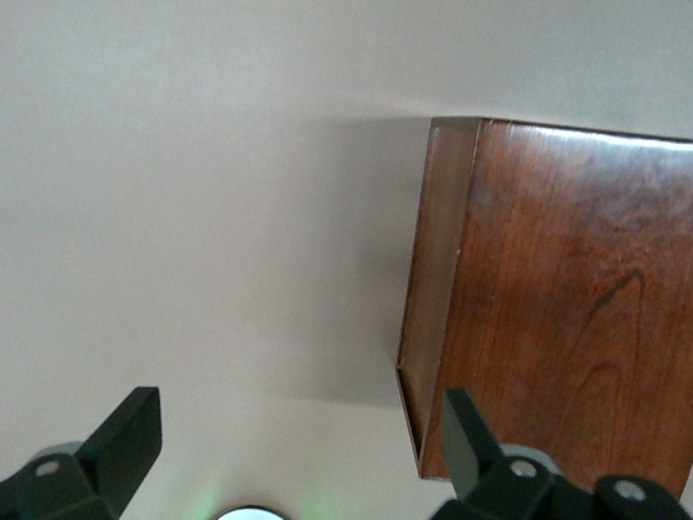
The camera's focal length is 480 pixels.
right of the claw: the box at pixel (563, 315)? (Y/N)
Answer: Y.
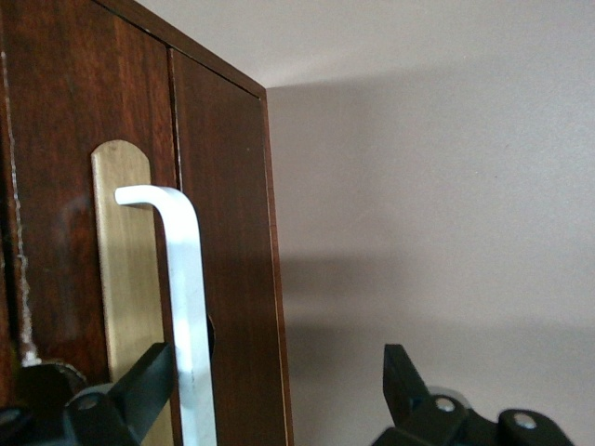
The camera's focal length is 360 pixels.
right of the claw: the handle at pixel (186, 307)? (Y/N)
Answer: N.
